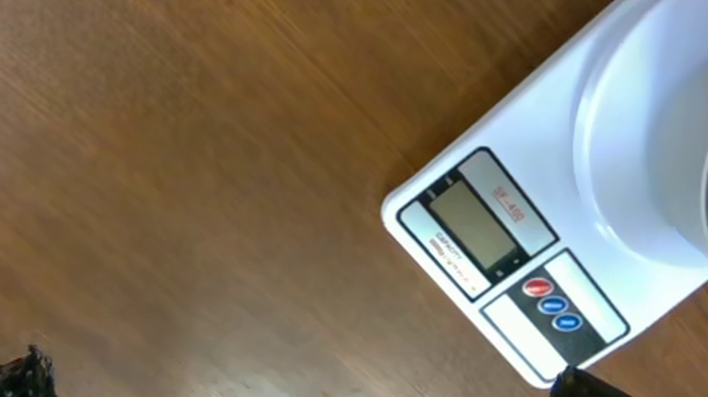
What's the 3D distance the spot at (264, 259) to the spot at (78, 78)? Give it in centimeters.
12.6 centimeters
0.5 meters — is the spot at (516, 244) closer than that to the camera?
yes
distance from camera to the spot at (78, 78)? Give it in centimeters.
23.6 centimeters
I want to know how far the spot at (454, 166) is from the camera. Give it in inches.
10.3 inches
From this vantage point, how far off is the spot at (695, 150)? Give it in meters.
0.216 meters
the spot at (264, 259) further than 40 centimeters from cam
no
